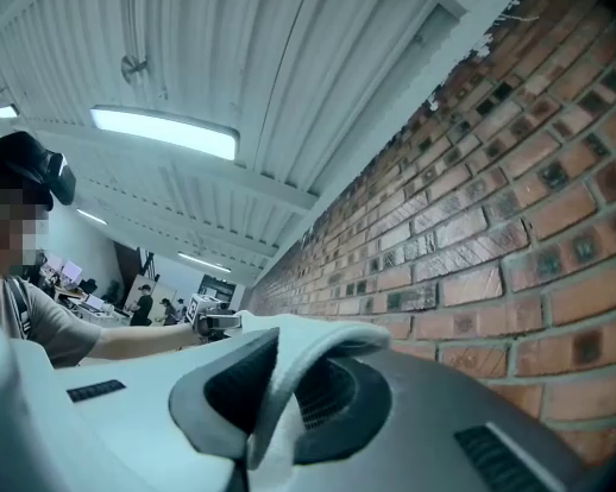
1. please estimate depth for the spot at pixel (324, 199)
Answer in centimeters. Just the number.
122.7
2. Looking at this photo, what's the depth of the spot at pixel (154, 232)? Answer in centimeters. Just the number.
322.7
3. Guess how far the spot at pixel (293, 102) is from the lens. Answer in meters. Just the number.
0.928
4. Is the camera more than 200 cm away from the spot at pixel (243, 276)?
Yes
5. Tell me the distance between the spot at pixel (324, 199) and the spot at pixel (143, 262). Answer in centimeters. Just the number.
684.9
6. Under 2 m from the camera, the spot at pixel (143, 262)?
No
